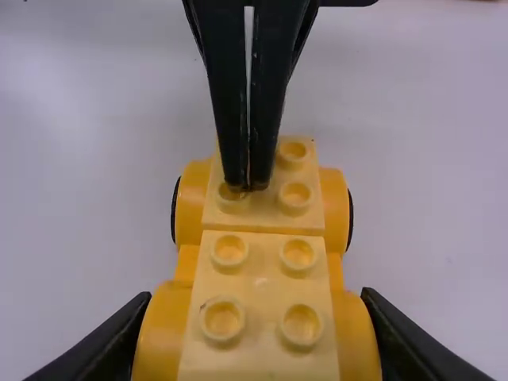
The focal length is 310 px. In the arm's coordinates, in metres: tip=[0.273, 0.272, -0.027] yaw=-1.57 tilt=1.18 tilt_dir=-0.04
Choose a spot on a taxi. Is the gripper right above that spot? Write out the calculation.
Taxi: at (263, 287)
Spot straight below the gripper: (257, 308)
Offset right in the image ≈ -0.001 m
Offset up in the image ≈ -0.007 m, after correcting for the viewing angle (in raw pixels, the point is above the landing spot)
Image right, in the arm's axes = (cos(yaw), sin(yaw)) = (cos(-1.57), sin(-1.57)) = (0.001, -1.000)
Image up, in the arm's axes = (-sin(yaw), cos(yaw)) = (1.000, 0.001)
Move = offset right × image right + offset up × image up = -0.001 × (0.001, -1.000) + (-0.007) × (1.000, 0.001) = (-0.007, 0.001) m
New position = tip + move = (0.273, 0.272) + (-0.007, 0.001) = (0.266, 0.273) m
Distance to move = √((-0.007)² + 0.001²) = 0.007 m
Lined up (within 0.02 m)? 0.007 < 0.02, so yes
